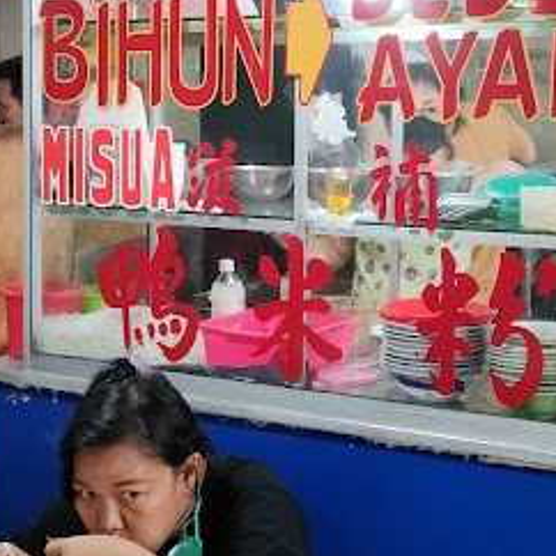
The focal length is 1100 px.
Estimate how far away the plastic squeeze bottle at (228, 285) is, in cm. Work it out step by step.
Edges: (223, 258), (230, 316)
Physical size ≈ 16.8 cm
Size in pixels = sqrt((230 - 223)^2 + (316 - 258)^2) = 58 px
Distance from the camera = focal length * physical size / size in pixels = 1100 * 16.8 / 58 = 318.6 cm
